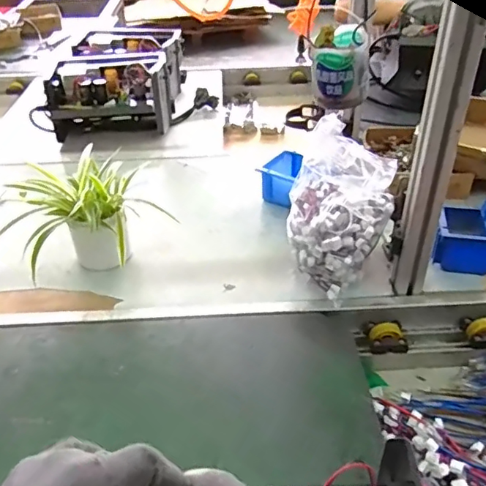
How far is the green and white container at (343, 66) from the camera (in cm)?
55.8
